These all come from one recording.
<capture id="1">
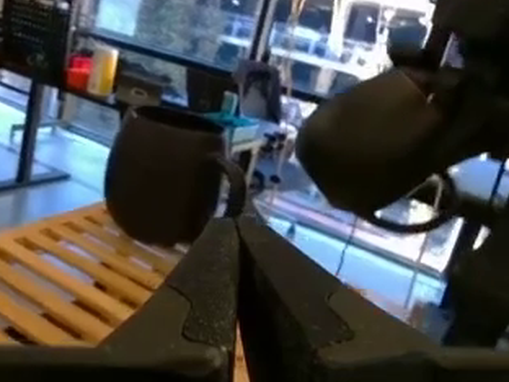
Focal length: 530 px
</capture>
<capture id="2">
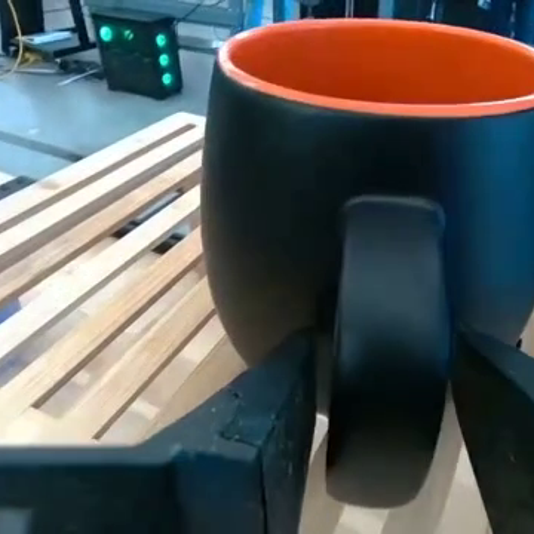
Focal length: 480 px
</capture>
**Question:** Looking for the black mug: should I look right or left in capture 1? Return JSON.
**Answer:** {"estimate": "left"}

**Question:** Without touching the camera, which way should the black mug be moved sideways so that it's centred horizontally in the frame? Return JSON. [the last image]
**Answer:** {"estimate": "left"}

